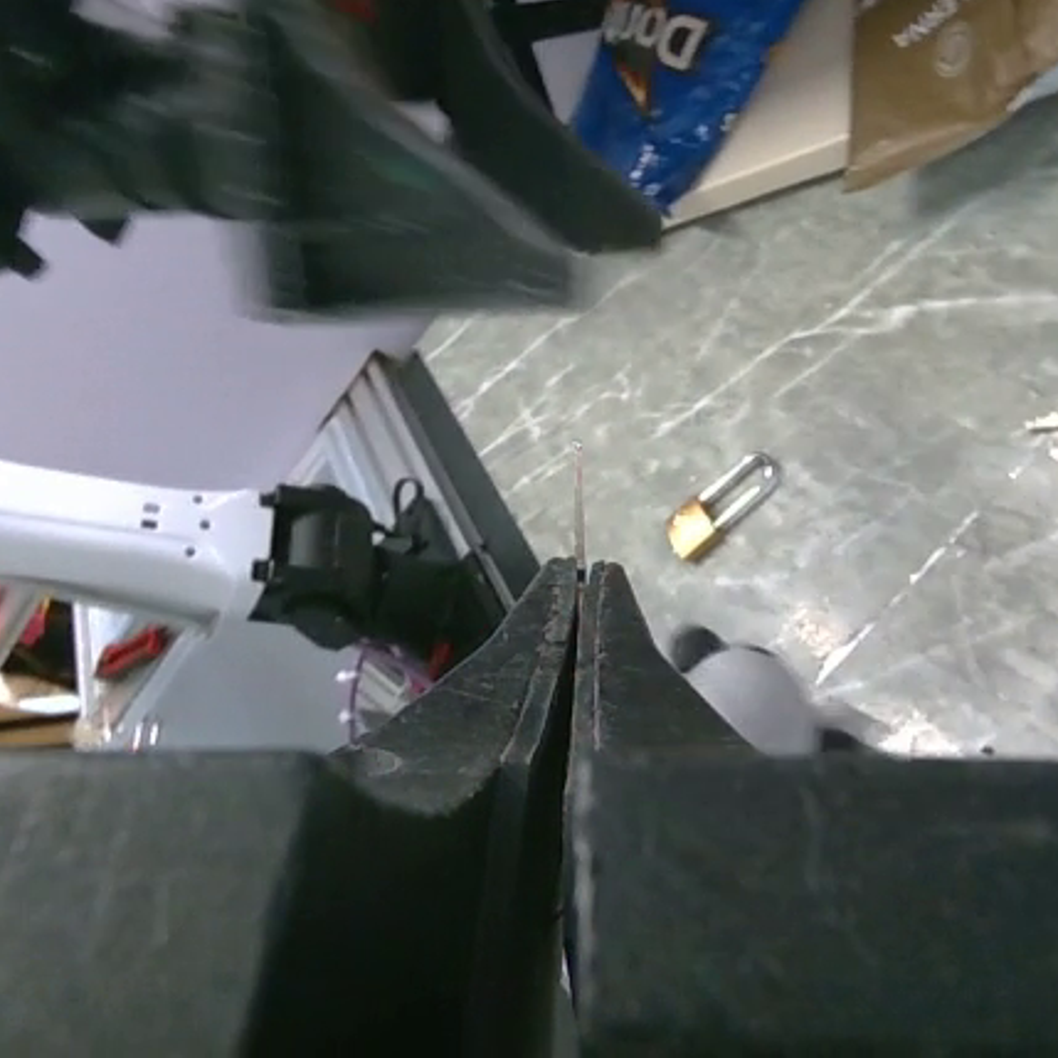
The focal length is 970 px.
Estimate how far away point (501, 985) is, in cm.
6.6
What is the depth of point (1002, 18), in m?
0.45
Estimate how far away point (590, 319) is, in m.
0.70
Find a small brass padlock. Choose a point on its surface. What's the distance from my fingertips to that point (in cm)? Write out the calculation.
Where the fingertips would meet: at (585, 581), depth ≈ 14.9 cm
Small brass padlock: at (696, 526), depth ≈ 55.3 cm
Ahead = object depth − fingertip depth = 55.3 − 14.9 = 40.4 cm
Right of the fingertips ≈ 4.9 cm
Down from the fingertips ≈ 1.9 cm
Total distance = √(ahead² + right² + down²) = √(40.4² + 4.9² + 1.9²) = 40.7 cm
